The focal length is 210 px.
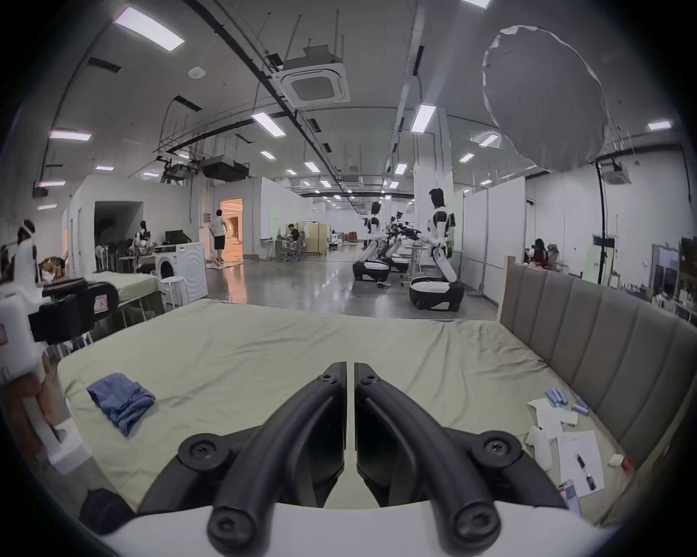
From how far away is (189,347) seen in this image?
0.648 meters

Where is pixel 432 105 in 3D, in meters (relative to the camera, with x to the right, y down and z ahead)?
(1.551, -3.192, 2.700)

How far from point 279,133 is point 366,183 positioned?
5128mm

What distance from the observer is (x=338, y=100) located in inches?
104.62

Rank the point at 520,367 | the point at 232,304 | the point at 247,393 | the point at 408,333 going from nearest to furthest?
the point at 247,393 < the point at 520,367 < the point at 408,333 < the point at 232,304

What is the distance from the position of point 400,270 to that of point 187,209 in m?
7.816

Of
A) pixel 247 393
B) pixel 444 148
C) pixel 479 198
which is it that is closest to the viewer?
pixel 247 393

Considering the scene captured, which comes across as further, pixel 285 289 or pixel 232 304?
pixel 285 289

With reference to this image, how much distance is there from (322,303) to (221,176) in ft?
21.405

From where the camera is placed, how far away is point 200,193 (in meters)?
6.017

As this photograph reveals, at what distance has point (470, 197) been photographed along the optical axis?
334.8 centimetres

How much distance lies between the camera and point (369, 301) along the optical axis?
2.937 meters

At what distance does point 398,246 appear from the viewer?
16.937 feet

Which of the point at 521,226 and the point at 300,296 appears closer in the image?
the point at 521,226

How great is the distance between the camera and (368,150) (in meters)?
7.702

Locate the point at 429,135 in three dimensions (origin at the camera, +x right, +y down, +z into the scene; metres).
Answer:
(2.498, -4.450, 5.072)

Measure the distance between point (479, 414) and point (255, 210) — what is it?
8.002 metres

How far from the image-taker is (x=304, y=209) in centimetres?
854.2

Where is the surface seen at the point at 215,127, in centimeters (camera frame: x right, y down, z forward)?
(-450.6, -514.0, 480.7)

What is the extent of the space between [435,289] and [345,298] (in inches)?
51.11

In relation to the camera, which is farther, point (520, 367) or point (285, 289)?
point (285, 289)

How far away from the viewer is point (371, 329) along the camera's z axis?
0.951 meters

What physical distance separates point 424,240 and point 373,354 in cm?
193.7
